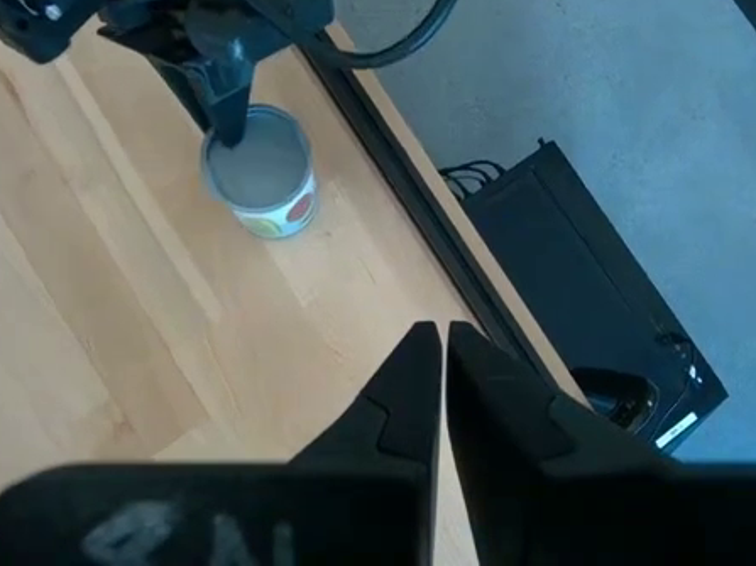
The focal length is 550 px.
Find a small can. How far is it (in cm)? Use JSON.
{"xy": [257, 171], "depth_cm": 32.2}
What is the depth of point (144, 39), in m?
0.264
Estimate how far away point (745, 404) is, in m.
1.335
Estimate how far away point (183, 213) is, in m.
0.392
